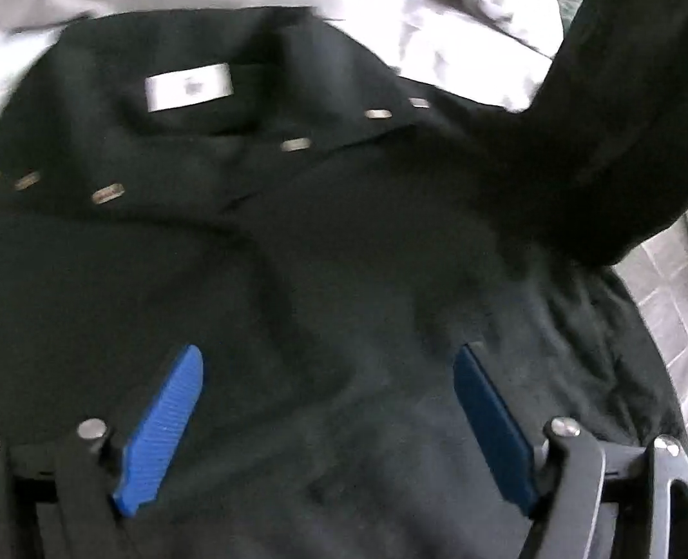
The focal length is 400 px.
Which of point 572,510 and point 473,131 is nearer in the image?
point 572,510

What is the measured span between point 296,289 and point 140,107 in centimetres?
19.1

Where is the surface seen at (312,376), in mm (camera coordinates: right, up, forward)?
(-17, -52, 208)

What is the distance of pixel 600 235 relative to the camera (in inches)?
10.91

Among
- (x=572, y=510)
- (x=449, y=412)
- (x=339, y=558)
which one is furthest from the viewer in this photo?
(x=449, y=412)

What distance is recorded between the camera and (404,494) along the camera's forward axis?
0.189 metres

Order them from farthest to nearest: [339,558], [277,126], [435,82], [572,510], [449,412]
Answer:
[435,82] → [277,126] → [449,412] → [339,558] → [572,510]

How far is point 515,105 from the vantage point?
1.381 ft

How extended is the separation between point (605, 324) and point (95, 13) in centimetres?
54.9

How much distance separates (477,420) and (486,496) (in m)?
0.145

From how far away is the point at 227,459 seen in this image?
0.583 ft

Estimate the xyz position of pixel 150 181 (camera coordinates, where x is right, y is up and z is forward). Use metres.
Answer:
(-0.130, 0.065, 0.240)

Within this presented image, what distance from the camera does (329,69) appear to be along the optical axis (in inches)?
11.83

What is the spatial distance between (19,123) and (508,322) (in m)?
0.394

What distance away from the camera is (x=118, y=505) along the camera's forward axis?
55 mm

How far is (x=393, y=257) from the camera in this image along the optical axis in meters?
0.255

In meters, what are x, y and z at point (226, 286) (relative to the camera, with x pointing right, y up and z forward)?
(-0.066, -0.004, 0.219)

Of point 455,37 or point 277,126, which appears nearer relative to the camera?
point 277,126

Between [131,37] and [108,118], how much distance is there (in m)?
0.086

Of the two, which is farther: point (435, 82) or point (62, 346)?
point (435, 82)

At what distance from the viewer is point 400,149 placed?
304 millimetres

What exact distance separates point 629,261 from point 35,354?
0.477 m

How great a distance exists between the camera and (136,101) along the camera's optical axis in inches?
10.12
